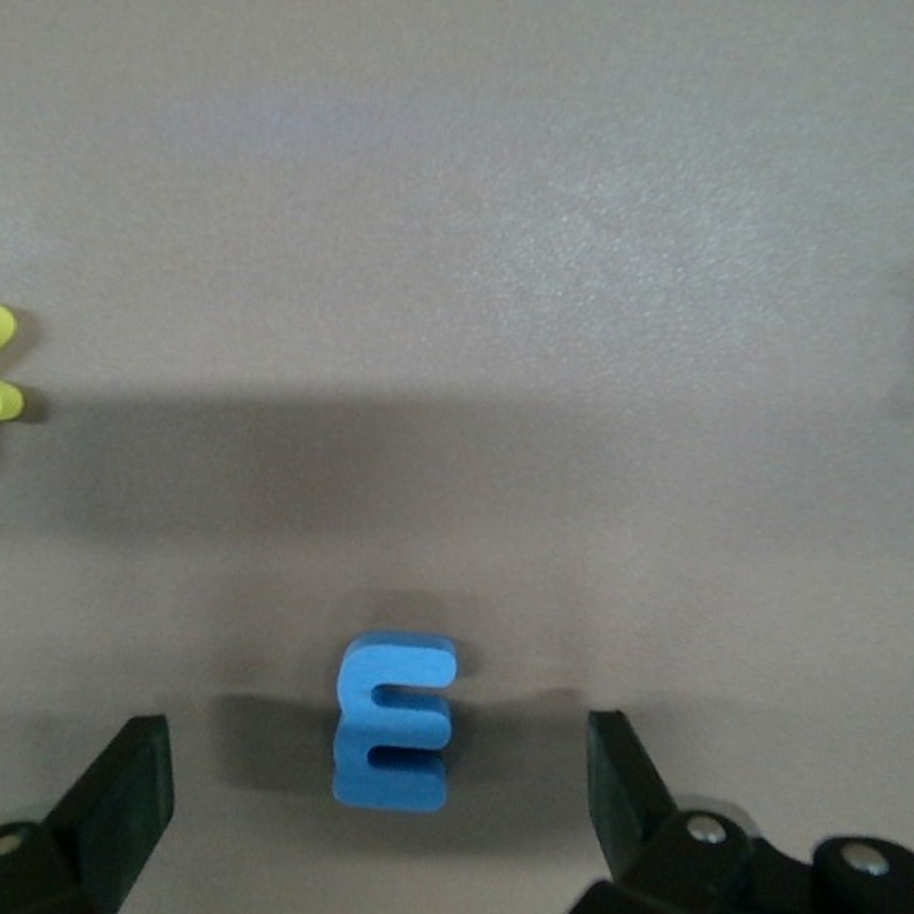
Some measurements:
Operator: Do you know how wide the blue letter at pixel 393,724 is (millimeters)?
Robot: About 23 mm.
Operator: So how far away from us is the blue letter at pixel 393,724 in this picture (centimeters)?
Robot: Somewhere near 14.9 cm.
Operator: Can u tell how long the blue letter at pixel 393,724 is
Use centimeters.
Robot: Roughly 3.8 cm.
